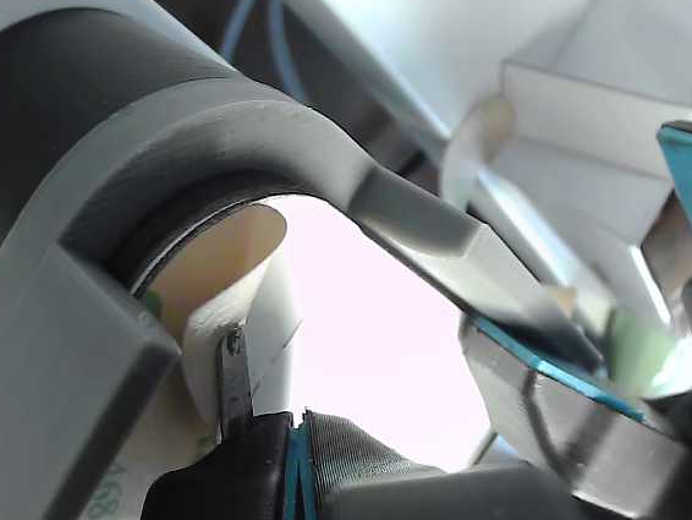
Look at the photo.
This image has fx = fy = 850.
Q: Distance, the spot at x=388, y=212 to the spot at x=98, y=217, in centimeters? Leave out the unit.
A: 4.8
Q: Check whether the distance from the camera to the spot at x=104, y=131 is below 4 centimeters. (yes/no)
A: No.
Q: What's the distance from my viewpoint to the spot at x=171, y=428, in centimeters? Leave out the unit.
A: 11.4
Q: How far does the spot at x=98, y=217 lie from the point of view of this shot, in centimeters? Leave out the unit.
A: 9.7
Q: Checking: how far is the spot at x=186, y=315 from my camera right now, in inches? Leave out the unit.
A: 4.2
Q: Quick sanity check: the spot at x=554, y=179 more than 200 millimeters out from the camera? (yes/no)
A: Yes.
